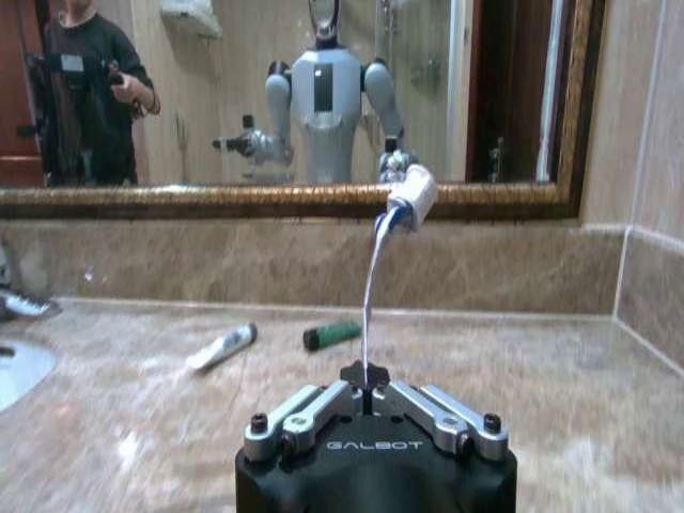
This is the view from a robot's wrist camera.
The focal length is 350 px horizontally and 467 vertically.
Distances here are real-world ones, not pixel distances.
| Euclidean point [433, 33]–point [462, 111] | 116 cm |
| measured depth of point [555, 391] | 43 cm |
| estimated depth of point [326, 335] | 55 cm |
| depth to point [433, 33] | 279 cm |
